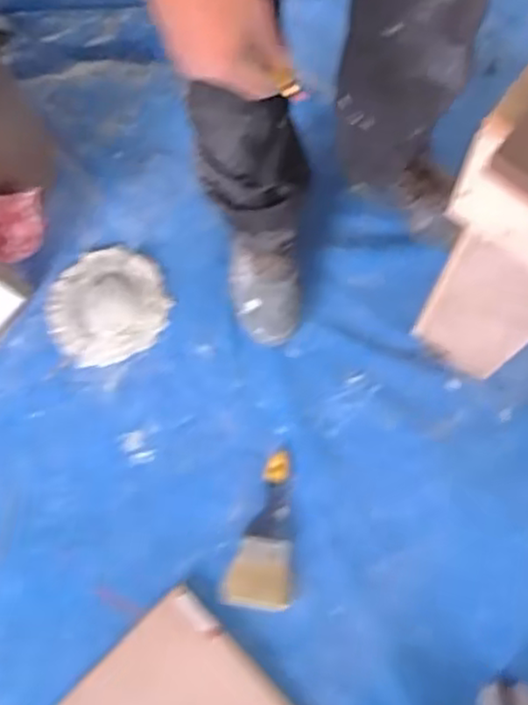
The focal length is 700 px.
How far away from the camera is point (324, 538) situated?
106.1 cm

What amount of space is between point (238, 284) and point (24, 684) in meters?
0.67

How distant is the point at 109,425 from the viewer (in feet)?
3.76

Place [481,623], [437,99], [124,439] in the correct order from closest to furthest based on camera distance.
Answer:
[437,99], [481,623], [124,439]

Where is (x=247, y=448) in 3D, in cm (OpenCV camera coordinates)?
(-2.5, 15.0, 110.0)

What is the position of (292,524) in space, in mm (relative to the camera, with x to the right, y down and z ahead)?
(43, 259, 1067)

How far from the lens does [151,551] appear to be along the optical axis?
1.09 metres

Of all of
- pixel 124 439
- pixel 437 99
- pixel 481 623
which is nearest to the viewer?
pixel 437 99

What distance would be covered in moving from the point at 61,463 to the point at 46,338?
20.7 cm

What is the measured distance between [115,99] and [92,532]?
2.506 ft

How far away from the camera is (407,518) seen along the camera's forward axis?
1.07 meters

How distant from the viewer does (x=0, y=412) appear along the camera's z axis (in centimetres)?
114.4

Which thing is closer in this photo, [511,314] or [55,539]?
[511,314]

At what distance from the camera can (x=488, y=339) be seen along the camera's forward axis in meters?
0.97

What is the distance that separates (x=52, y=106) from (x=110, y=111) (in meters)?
0.11

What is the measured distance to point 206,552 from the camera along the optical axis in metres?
1.07

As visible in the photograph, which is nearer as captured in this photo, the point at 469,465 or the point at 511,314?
the point at 511,314

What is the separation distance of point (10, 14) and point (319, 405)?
93.1 centimetres

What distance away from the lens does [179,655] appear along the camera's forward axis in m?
1.01

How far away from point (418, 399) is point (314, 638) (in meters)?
0.39

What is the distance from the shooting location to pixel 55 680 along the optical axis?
103.7 cm

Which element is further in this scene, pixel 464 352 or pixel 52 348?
pixel 52 348

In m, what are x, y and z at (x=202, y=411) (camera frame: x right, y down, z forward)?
(-0.097, 0.093, 1.127)
